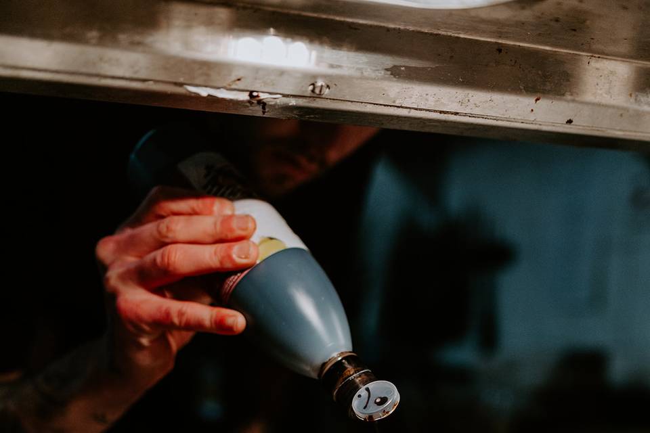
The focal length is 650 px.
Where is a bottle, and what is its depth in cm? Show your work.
Pixel: (275, 278)
Edge pixels: (159, 130), (378, 418)
Size in pixels = √((378 − 159)² + (418 − 130)²) = 362 px
Physical size ≈ 25.0 cm
Distance from the camera = focal length × physical size ÷ size in pixels = 650 × 25.0 ÷ 362 = 44.9 cm
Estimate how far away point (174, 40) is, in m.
0.351
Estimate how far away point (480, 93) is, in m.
0.389
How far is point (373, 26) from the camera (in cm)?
37.2
